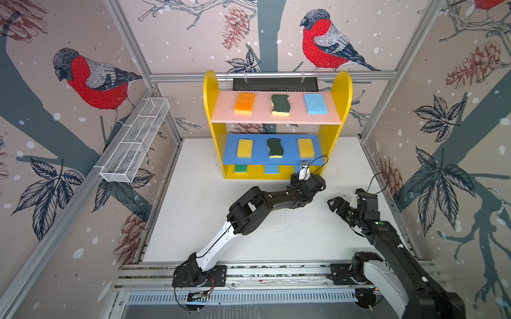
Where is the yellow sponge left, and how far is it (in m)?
(244, 150), 0.945 m
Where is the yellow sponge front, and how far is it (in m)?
(306, 150), 0.943 m
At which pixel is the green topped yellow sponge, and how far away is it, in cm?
(239, 168), 105.1 cm
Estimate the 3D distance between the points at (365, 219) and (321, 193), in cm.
18.7
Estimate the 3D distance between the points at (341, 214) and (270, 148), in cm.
42.6
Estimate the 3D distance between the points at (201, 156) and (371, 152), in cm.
103.7
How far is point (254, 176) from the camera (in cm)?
103.1
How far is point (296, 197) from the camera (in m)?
0.72
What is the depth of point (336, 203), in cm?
78.4
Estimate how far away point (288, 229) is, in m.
0.86
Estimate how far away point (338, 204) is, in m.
0.79
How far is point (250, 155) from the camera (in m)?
0.93
